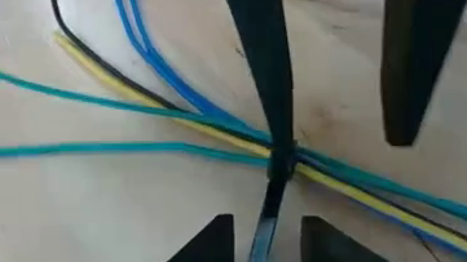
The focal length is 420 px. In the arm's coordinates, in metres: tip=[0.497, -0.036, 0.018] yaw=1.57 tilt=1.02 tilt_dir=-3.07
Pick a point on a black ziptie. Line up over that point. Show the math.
Black ziptie: pixel (261, 240)
Going straight down, the gripper lands at: (269, 251)
Offset right in the image ≈ -0.003 m
Offset up in the image ≈ 0.003 m
Image right, in the arm's axes = (cos(yaw), sin(yaw)) = (cos(1.57), sin(1.57)) = (0.001, 1.000)
Image up, in the arm's axes = (-sin(yaw), cos(yaw)) = (-1.000, 0.001)
Move = offset right * image right + offset up * image up = -0.003 * (0.001, 1.000) + 0.003 * (-1.000, 0.001) = (-0.003, -0.003) m
Target = tip + move = (0.497, -0.036) + (-0.003, -0.003) = (0.494, -0.039) m
Length of the move = sqrt((-0.003)^2 + (-0.003)^2) = 0.004 m
Lined up to begin with (within 0.02 m)? 0.004 < 0.02, so yes
